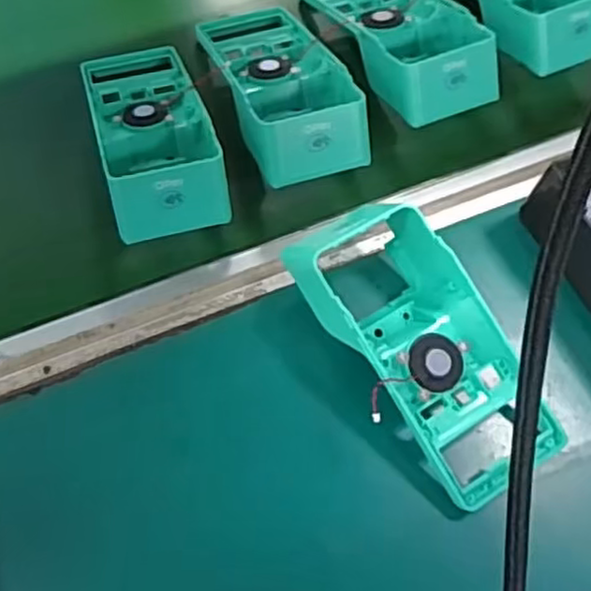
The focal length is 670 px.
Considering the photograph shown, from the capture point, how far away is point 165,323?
0.436m

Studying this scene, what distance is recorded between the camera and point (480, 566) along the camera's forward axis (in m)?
0.390

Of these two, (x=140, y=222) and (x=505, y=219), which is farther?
(x=505, y=219)

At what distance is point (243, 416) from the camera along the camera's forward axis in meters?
0.423

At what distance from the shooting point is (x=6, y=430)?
384 millimetres

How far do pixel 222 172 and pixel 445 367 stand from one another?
19.0cm

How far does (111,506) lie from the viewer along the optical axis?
1.269ft

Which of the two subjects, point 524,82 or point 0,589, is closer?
point 0,589

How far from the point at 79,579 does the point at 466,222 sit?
34.5 cm

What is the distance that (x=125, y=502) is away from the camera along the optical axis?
0.390 meters

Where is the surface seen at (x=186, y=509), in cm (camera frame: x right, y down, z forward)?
(-6.7, 13.0, 39.9)

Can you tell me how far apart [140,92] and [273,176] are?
0.440 ft

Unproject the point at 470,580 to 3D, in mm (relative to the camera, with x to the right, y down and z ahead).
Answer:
(93, 157, 389)

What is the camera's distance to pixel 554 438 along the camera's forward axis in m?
0.422

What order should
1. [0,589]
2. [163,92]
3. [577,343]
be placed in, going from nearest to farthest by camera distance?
[0,589]
[577,343]
[163,92]

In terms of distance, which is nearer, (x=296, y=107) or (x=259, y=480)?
(x=259, y=480)

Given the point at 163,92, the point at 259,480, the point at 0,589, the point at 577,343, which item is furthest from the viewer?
the point at 163,92

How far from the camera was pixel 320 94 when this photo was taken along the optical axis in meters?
0.524

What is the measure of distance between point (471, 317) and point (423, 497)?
0.112 metres

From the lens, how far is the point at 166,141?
1.623 ft

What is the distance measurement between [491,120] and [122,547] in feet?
1.333

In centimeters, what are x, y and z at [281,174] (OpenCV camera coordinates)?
(-1.2, -8.5, 47.5)

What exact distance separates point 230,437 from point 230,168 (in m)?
0.196
